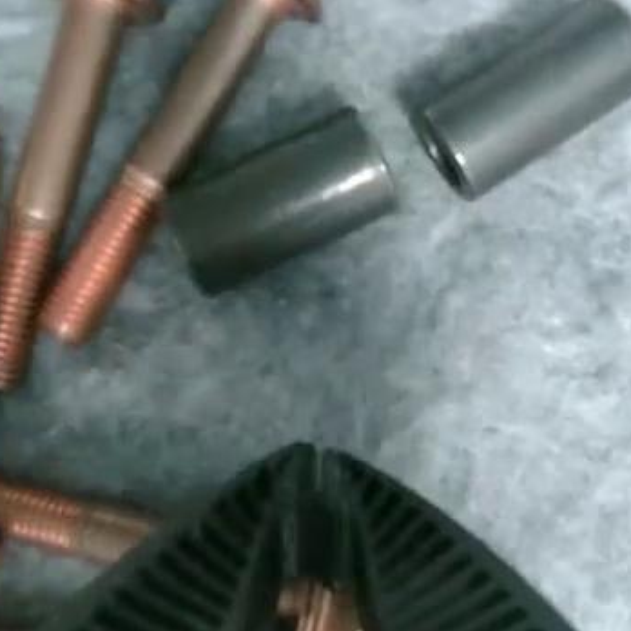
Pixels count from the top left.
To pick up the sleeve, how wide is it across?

1.7 cm.

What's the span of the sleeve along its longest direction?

3.3 cm.

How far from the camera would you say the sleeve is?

12.1 cm.

